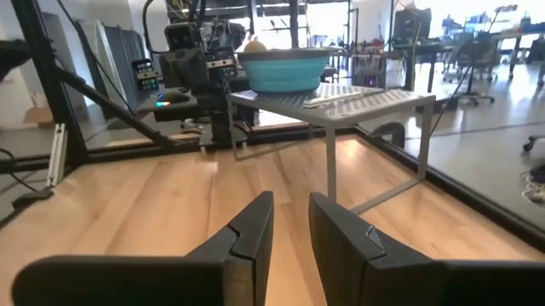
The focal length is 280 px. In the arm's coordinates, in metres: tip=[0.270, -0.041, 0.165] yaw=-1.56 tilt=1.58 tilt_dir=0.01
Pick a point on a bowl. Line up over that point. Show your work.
Bowl: at (281, 70)
Spot straight below the gripper: below the picture
Gap right in the picture ≈ 0.011 m
Gap up in the picture ≈ 0.399 m
Picture right, in the arm's axes = (cos(yaw), sin(yaw)) = (cos(-1.56), sin(-1.56)) = (0.011, -1.000)
Picture up, in the arm's axes = (-sin(yaw), cos(yaw)) = (1.000, 0.011)
Move = gap right × picture right + gap up × picture up = 0.011 × (0.011, -1.000) + 0.399 × (1.000, 0.011) = (0.399, -0.007) m
Goal = tip + move = (0.270, -0.041) + (0.399, -0.007) = (0.669, -0.048) m
Distance to move = √(0.399² + (-0.007)²) = 0.399 m
Already lined up (within 0.02 m)? 0.399 ≥ 0.02, so no
